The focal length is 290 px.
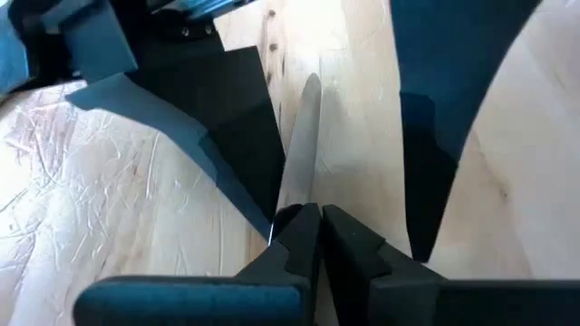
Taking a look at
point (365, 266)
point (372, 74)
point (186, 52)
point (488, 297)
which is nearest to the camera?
point (488, 297)

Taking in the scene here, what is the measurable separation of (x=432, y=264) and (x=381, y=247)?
39mm

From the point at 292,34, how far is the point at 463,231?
0.116 m

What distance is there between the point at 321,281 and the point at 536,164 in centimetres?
9.4

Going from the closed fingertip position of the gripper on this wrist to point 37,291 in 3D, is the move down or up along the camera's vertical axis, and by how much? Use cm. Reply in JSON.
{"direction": "down", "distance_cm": 2.2}

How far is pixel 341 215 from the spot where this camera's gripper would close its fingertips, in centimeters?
1.8

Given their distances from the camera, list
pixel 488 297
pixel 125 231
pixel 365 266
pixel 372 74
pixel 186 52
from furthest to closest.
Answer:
pixel 372 74
pixel 125 231
pixel 186 52
pixel 365 266
pixel 488 297

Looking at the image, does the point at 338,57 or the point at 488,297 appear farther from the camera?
the point at 338,57

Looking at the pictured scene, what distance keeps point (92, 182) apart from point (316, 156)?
0.287 ft

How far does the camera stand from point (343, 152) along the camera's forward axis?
4.58 inches

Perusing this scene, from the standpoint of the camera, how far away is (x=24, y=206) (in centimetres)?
10.9

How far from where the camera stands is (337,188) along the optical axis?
11.0 cm

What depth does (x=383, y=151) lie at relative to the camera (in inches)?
4.57

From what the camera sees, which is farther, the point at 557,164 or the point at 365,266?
the point at 557,164

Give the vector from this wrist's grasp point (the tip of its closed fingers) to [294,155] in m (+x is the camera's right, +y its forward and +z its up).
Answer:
(-0.009, 0.003, 0.023)

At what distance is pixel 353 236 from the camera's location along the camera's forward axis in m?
0.077

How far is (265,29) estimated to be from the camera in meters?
0.149

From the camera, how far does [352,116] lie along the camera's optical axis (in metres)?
0.124

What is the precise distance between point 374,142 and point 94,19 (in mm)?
99

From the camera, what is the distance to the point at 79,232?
0.104 meters

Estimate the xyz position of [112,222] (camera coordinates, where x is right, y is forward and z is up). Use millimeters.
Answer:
(-65, 106, -21)

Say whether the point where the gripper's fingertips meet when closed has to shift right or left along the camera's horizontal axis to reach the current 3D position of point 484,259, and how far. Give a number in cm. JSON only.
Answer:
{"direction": "right", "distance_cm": 5.4}

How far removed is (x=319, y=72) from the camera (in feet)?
0.443

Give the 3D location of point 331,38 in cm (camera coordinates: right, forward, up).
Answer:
(1.9, 14.4, 6.3)

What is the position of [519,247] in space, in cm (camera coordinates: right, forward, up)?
(7.7, 9.8, -2.8)

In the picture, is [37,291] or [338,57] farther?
[338,57]
